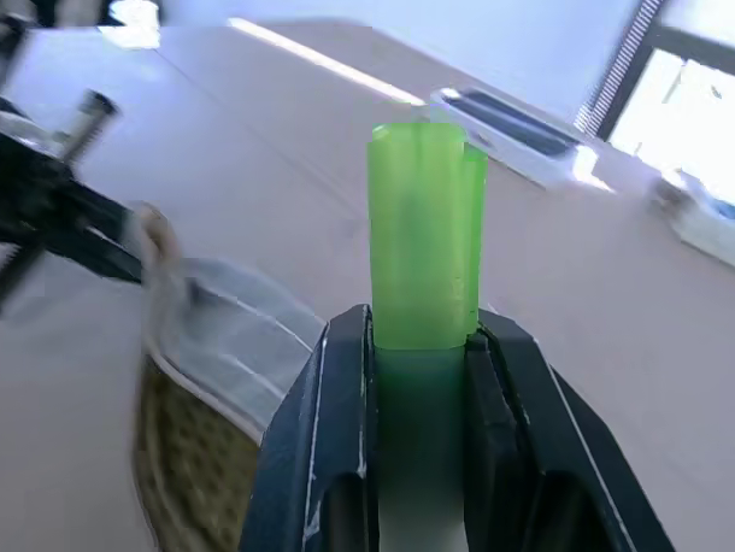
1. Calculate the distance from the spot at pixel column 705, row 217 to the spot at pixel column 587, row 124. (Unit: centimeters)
Approx. 43.9 cm.
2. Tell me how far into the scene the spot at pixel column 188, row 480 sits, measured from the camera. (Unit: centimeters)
Approx. 19.5 cm.
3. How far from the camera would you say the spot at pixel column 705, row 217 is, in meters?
Approx. 0.427 m.
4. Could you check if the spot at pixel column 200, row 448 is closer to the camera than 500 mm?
Yep.
